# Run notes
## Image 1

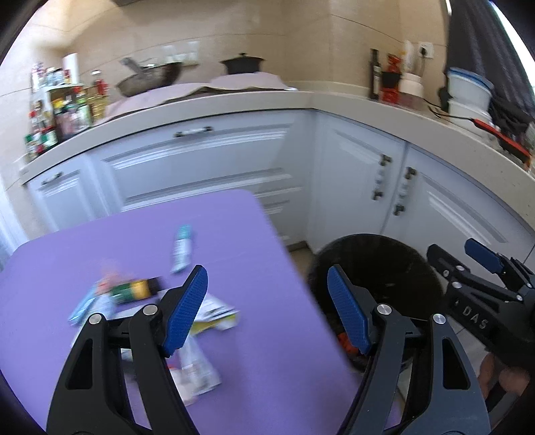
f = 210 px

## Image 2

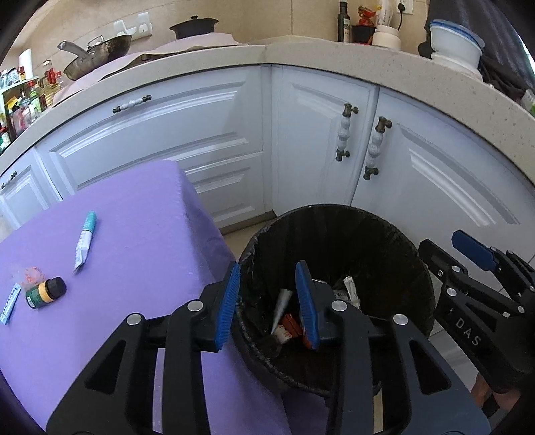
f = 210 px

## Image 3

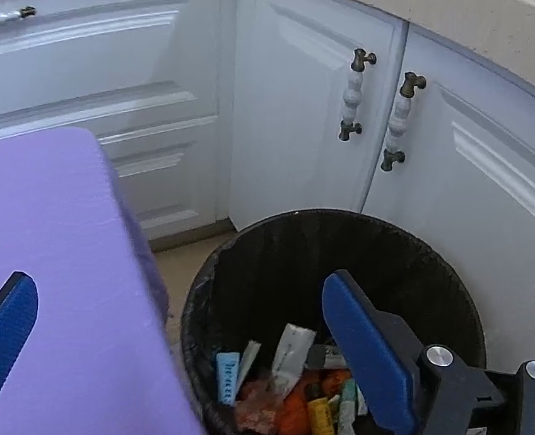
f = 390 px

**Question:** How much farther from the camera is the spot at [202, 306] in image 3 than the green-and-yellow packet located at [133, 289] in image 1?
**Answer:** 127 mm.

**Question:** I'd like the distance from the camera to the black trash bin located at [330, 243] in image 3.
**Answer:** Approx. 410 mm.

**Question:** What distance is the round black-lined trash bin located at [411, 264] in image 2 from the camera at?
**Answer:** Approx. 254 mm.

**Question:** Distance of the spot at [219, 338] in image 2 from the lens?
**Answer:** Approx. 66 mm.

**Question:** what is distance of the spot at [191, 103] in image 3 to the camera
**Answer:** Approx. 740 mm.

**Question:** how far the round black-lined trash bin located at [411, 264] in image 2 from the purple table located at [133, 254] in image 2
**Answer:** Approx. 359 mm.

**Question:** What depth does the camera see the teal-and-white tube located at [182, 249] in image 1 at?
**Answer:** Approx. 254 mm.

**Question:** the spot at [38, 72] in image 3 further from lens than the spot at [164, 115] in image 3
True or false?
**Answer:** False.

